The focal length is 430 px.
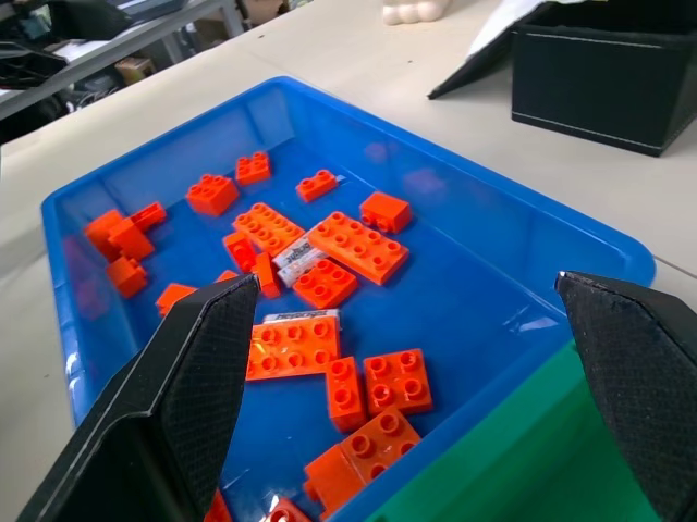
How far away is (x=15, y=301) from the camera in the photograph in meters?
0.34

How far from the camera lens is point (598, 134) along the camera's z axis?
0.31 m

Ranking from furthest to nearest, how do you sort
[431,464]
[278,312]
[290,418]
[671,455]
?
[278,312] → [290,418] → [431,464] → [671,455]

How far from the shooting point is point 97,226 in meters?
0.33

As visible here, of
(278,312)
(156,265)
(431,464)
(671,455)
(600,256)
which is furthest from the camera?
(156,265)

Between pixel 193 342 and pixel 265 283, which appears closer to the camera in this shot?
pixel 193 342

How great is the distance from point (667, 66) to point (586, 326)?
0.25 metres

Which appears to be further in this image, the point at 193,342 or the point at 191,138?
the point at 191,138

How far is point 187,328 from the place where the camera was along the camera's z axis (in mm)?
69

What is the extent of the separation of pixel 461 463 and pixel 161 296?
0.725 ft

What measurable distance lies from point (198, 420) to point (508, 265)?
203 millimetres

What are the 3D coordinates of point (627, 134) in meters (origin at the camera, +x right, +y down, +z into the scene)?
(0.196, -0.087, 0.295)

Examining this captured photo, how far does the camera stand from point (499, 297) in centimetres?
23.0

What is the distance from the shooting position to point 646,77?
0.27 meters

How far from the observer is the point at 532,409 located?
13.0cm

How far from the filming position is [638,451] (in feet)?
0.24

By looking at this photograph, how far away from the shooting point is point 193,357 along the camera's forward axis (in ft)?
0.22

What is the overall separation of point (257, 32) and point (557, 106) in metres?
0.58

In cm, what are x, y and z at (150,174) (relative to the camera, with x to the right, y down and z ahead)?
(-16.3, -7.2, 35.9)

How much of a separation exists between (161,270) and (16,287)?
14.0cm

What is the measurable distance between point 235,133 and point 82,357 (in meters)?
0.24

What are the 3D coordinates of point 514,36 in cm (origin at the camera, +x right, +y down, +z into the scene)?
(12.1, -16.0, 30.4)

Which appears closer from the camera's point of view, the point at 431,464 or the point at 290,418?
the point at 431,464
